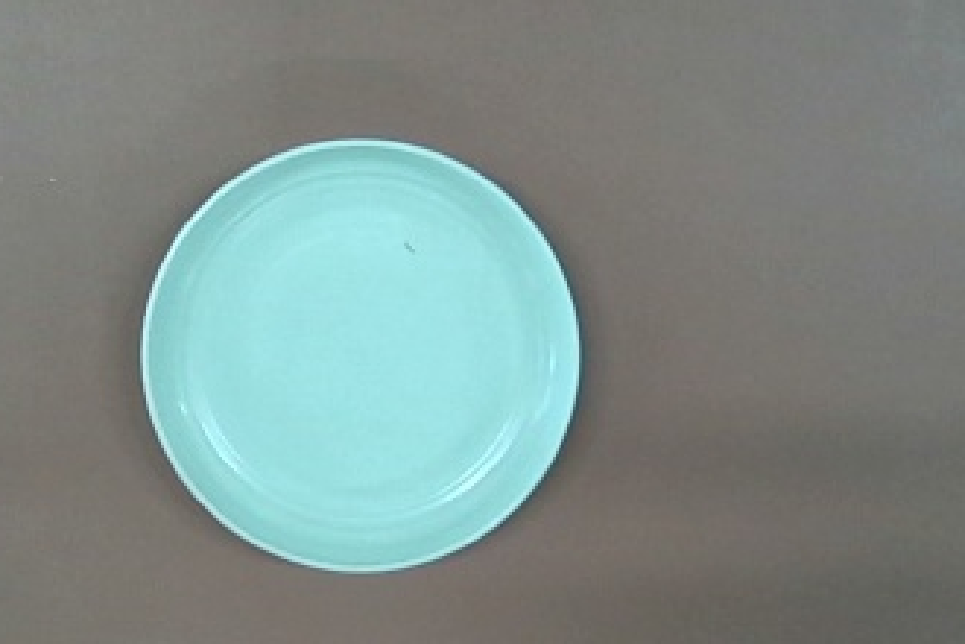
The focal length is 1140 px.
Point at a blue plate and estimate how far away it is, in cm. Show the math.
Position in the image: (364, 343)
Endpoints: (144, 355), (577, 355)
Span in pixels = 577 - 144 = 433 px
True span: about 19.7 cm
Depth = focal length * true span / span in pixels = 1140 * 19.7 / 433 = 51.9 cm
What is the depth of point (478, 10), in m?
0.507
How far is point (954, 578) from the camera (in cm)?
56.0
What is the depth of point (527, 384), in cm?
52.9
